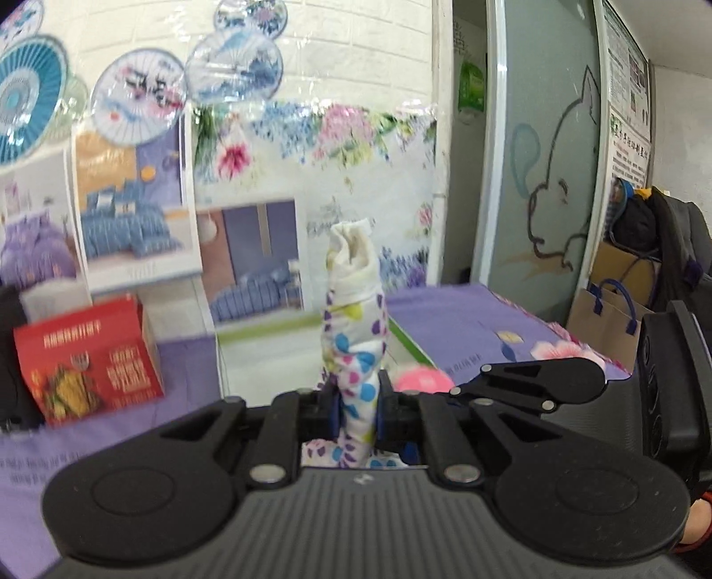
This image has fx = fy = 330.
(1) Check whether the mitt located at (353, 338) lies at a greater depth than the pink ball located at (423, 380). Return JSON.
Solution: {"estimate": false}
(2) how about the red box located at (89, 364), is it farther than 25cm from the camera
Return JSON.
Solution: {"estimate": true}
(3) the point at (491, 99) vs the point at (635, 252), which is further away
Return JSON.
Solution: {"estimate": "point at (635, 252)"}
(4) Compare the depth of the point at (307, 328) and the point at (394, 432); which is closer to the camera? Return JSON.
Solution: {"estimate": "point at (394, 432)"}
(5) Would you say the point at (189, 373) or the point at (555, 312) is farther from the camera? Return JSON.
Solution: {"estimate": "point at (555, 312)"}
